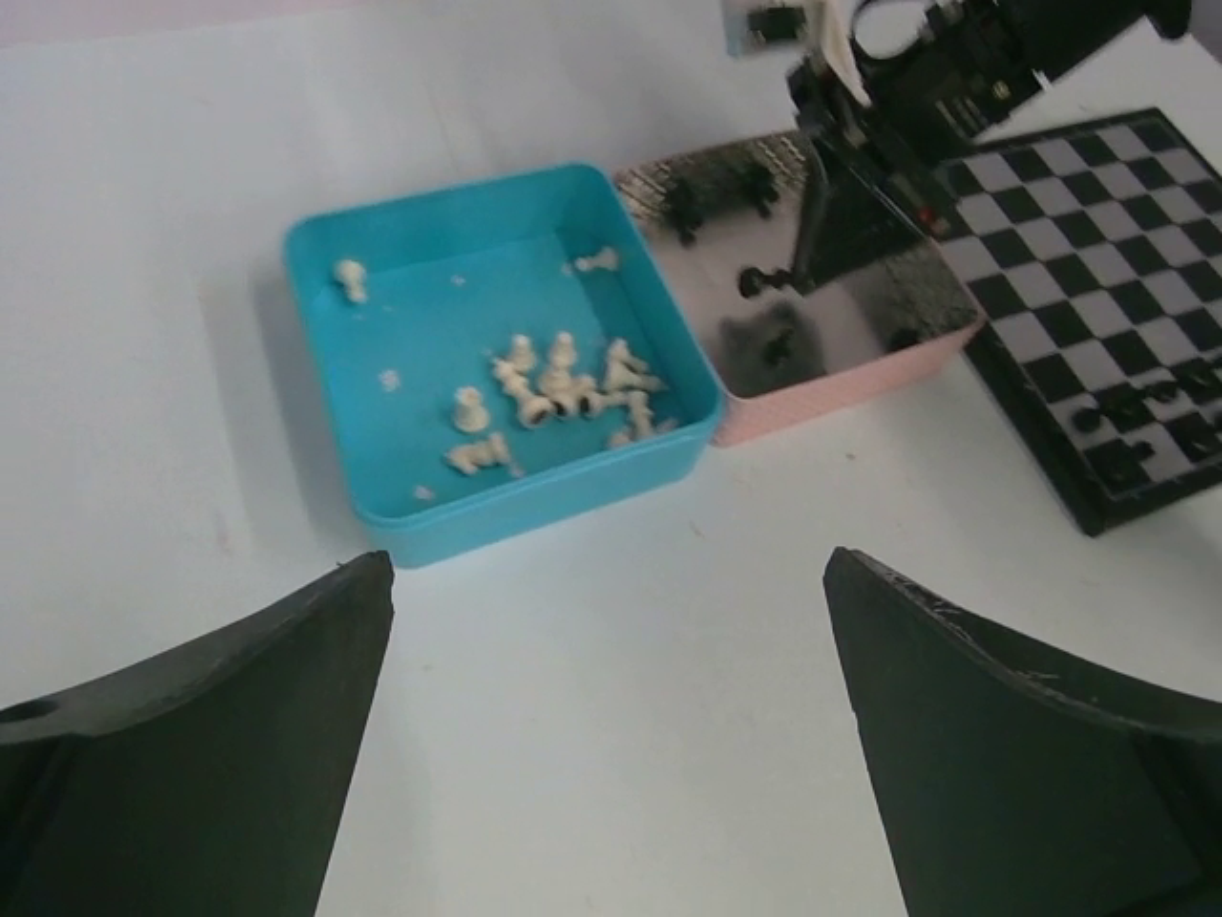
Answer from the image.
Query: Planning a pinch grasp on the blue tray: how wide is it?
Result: Around 7.7 in.
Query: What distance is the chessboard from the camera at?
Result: Around 19.7 in.
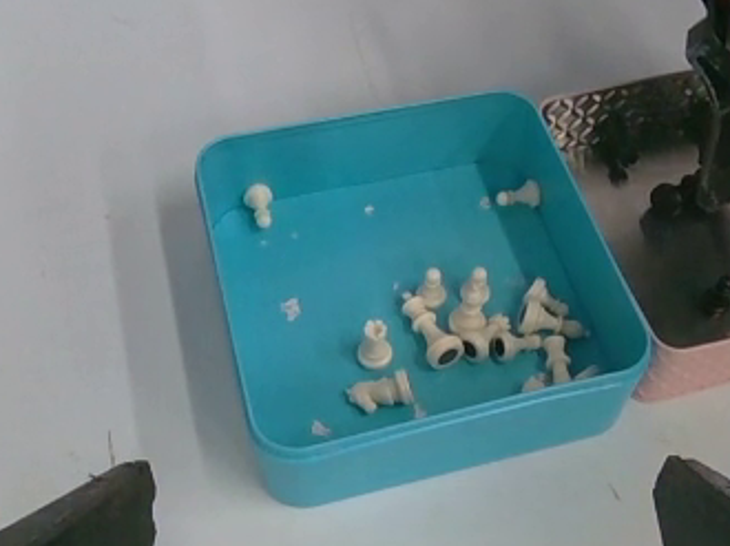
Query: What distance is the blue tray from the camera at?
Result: Around 19.5 in.
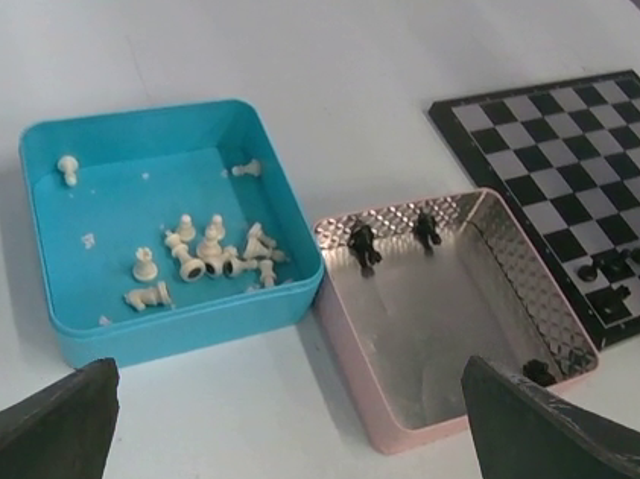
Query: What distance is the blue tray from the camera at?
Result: Around 19.8 in.
